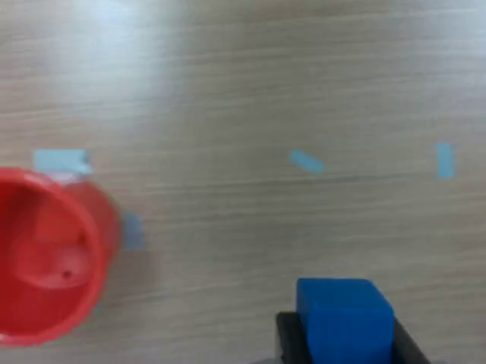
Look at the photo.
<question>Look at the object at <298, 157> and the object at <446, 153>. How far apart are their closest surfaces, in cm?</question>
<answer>8</answer>
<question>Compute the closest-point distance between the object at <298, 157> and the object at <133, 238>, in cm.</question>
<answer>11</answer>
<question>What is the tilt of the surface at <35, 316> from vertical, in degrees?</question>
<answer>0</answer>
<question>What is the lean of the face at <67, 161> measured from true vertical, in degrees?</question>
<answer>90</answer>
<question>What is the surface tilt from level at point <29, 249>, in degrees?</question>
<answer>2</answer>
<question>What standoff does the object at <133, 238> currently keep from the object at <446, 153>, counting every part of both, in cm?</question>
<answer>20</answer>
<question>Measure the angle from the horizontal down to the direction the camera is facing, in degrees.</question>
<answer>81</answer>
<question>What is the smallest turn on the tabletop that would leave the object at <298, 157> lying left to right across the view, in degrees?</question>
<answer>29</answer>
